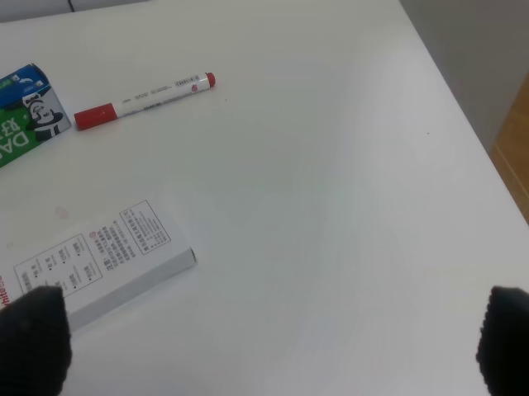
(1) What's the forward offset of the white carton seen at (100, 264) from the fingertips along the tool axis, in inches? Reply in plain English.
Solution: In the pointing direction, the distance still to close between the jaws and the white carton seen at (100, 264) is 9.7 inches.
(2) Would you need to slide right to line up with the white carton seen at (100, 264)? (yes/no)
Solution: no
